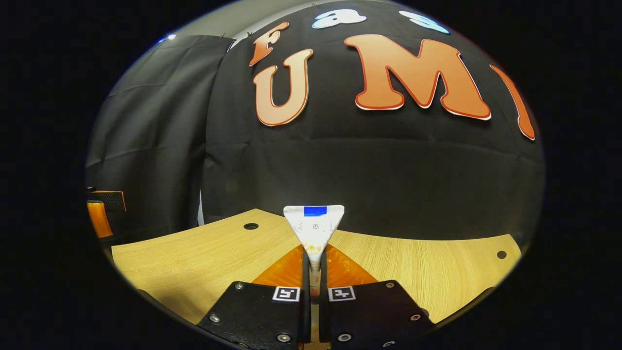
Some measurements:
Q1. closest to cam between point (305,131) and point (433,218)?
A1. Point (433,218)

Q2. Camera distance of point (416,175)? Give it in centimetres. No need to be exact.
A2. 28cm

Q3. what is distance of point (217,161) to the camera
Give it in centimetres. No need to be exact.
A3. 54cm

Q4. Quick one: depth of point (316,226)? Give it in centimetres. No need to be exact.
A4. 13cm

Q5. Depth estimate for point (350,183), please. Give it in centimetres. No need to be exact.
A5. 37cm

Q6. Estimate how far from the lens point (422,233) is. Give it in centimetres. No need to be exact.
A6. 30cm

